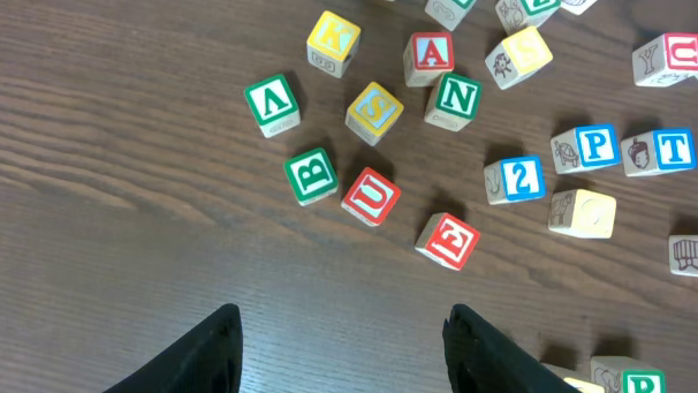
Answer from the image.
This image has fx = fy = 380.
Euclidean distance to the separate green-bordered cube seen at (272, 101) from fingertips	19.8 cm
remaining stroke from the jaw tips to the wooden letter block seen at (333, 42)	21.8 cm
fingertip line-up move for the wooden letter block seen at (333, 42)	Left 0.5 cm, then up 5.2 cm
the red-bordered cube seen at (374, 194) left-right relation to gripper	Right
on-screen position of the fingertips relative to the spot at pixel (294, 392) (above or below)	Above
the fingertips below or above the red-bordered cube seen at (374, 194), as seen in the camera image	Below
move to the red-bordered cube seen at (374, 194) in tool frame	Right 2.4 cm, then down 4.1 cm, then forward 16.0 cm
